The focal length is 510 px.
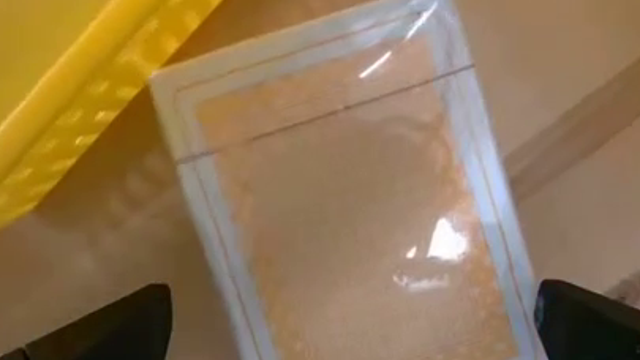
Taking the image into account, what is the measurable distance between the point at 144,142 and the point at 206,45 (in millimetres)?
28

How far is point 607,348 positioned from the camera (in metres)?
0.083

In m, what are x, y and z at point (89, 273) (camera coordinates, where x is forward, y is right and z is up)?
(0.126, -0.058, -0.024)

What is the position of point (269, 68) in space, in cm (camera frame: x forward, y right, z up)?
(10.2, -1.0, 2.2)

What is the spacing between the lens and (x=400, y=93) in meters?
0.103

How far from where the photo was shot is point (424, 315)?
0.105 meters

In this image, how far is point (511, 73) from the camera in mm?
128

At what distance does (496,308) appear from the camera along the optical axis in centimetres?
10.5

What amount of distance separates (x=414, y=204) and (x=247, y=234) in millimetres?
34

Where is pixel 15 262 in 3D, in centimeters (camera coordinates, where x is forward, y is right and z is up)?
(12.5, -7.7, -2.1)

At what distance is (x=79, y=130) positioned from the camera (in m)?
0.102

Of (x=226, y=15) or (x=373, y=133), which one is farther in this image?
(x=226, y=15)

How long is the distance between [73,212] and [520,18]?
0.393 feet

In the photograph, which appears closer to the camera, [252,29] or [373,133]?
[373,133]

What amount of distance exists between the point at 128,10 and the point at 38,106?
18mm

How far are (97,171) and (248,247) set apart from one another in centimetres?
4.9

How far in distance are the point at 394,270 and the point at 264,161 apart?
1.36 inches

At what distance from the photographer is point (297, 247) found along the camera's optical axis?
104mm

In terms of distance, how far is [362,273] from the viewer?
0.104 metres

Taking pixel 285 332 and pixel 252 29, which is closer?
pixel 285 332

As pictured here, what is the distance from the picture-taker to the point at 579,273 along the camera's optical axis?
0.130 meters
